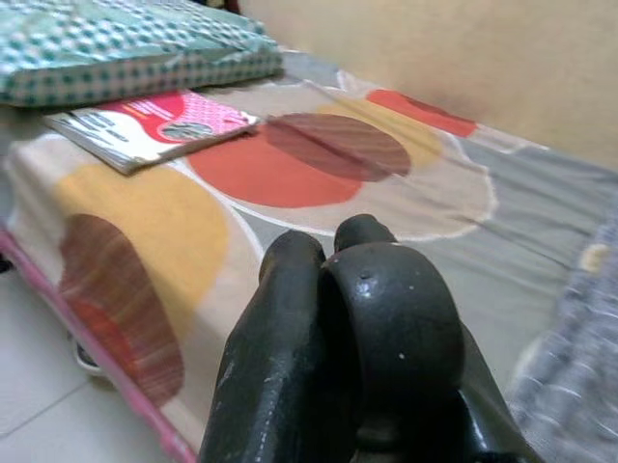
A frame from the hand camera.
The spot at column 574, row 359 sits 35.9 cm from the camera.
The spot at column 151, row 206 is at a depth of 49.9 cm.
Relative to the camera, the spot at column 505, row 225 sits at a depth of 60.2 cm.
The 3D distance between the spot at column 37, row 59 and the spot at column 574, row 359 comes to 75.7 cm.
